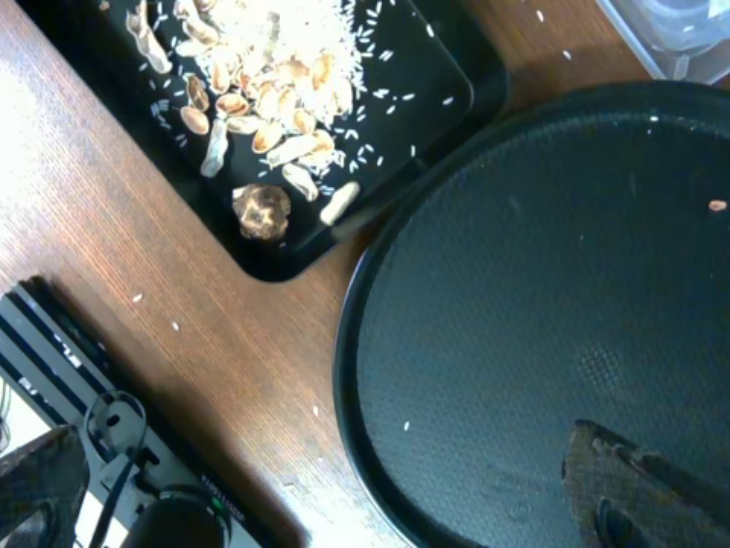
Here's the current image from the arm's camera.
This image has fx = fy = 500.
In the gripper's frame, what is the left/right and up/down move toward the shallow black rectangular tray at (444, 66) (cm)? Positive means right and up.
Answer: [7.1, 5.5]
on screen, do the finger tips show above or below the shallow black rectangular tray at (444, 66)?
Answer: below
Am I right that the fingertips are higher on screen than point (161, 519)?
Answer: yes
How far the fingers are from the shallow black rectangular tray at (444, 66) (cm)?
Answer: 27.3
